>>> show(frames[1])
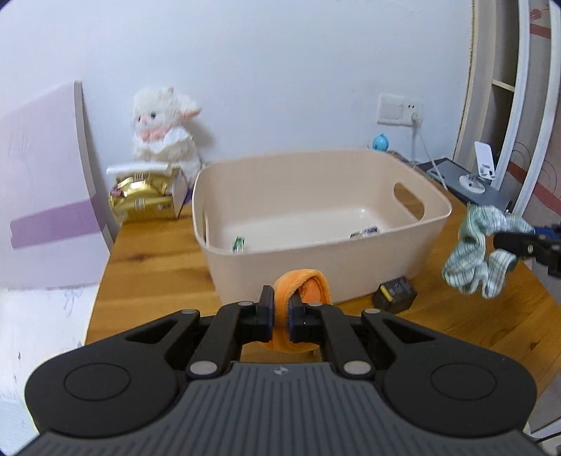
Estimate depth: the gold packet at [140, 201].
0.419 meters.
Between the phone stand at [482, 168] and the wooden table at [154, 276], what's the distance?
0.831 meters.
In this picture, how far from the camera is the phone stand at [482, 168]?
0.573 meters.
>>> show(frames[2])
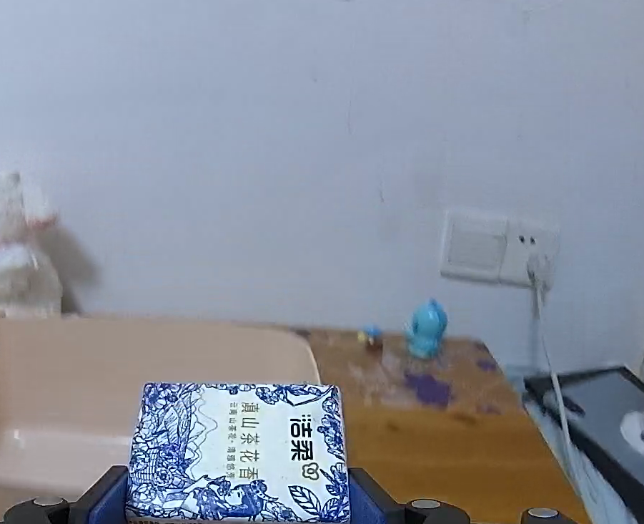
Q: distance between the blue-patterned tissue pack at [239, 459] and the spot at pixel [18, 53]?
0.685 meters.
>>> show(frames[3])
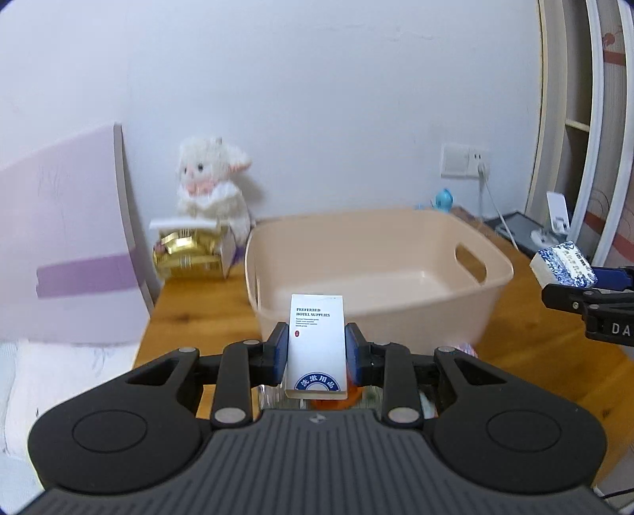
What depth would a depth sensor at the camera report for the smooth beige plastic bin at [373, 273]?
0.467 meters.
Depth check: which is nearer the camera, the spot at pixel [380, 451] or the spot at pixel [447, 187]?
The spot at pixel [380, 451].
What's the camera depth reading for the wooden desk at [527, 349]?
0.319 meters.
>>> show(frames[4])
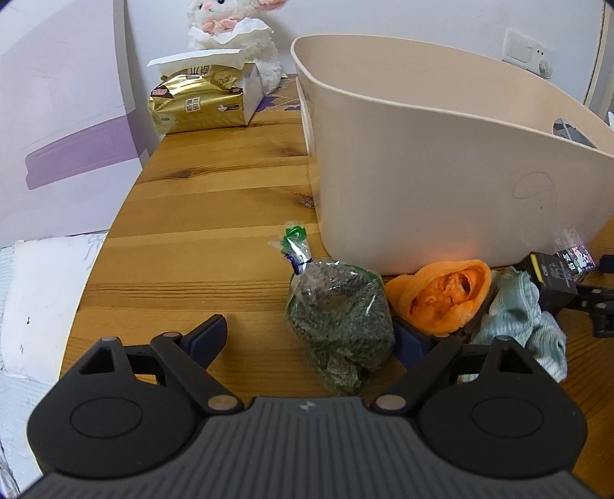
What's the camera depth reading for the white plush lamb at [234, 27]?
0.310 meters.
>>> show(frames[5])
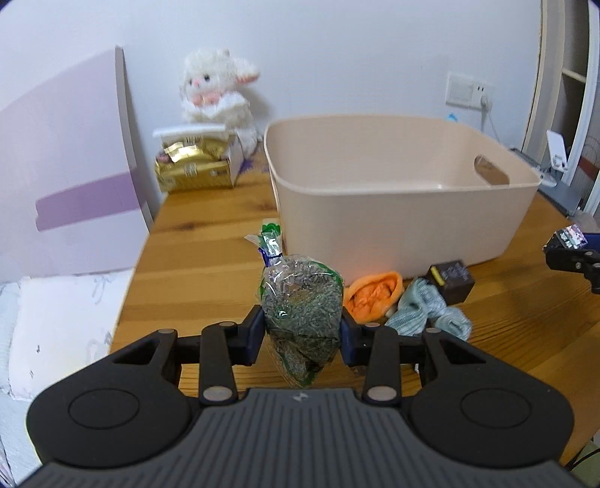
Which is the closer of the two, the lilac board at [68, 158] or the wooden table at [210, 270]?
The wooden table.
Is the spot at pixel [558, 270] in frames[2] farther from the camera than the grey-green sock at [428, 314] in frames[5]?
Yes.
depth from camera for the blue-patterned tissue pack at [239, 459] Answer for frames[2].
0.126 meters.
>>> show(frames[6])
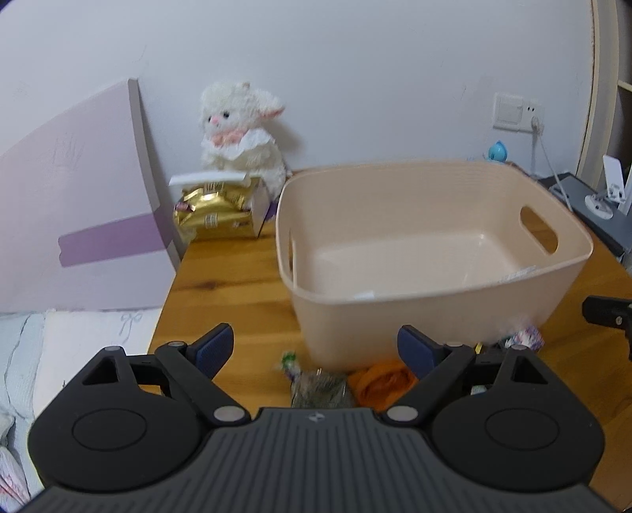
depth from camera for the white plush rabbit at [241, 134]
0.458 meters.
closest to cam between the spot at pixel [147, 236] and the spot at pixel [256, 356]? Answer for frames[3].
The spot at pixel [256, 356].
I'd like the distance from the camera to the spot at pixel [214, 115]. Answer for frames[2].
0.640 meters.
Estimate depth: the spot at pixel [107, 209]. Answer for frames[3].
0.525 meters.
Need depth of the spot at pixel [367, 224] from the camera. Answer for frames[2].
0.691 meters.
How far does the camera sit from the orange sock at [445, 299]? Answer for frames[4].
0.145 meters.
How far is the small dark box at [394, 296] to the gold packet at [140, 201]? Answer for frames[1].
0.427 meters.
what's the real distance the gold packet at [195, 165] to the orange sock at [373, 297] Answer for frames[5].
0.334 meters.
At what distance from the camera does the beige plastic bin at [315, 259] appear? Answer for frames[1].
0.226 meters.
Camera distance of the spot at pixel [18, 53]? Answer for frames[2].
0.592 meters.
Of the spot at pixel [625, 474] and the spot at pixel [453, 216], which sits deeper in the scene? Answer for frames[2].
The spot at pixel [453, 216].
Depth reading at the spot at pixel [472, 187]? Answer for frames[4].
0.107 meters.
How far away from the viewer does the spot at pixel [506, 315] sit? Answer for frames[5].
0.230 meters.
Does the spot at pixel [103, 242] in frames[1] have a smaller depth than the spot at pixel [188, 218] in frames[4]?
No.
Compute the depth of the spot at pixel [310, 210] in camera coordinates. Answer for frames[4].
0.224 meters.
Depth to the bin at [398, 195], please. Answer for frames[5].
0.185 meters.
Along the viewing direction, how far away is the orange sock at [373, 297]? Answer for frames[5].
0.240 meters.
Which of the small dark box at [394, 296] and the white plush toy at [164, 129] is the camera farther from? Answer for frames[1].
The white plush toy.
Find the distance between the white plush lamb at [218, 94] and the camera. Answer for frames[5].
0.445 meters.
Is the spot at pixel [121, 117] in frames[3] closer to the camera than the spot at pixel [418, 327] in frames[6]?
No.
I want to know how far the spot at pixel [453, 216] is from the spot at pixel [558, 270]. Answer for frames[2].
0.183 meters.
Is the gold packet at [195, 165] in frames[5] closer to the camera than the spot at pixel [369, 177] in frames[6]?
No.
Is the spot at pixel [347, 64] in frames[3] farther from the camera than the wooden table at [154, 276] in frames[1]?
Yes.
